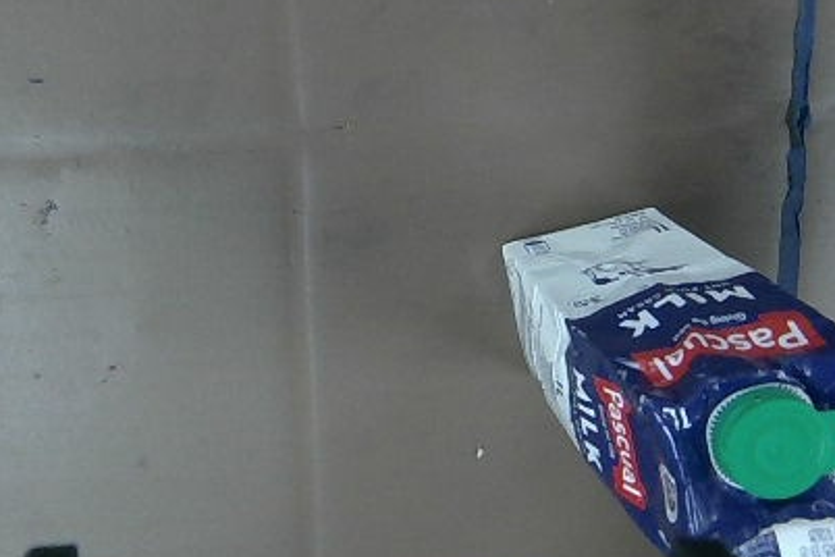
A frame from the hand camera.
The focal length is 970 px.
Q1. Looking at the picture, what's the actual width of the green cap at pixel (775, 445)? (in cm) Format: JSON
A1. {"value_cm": 3.6}

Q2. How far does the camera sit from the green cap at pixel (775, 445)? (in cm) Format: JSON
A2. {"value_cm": 27.7}

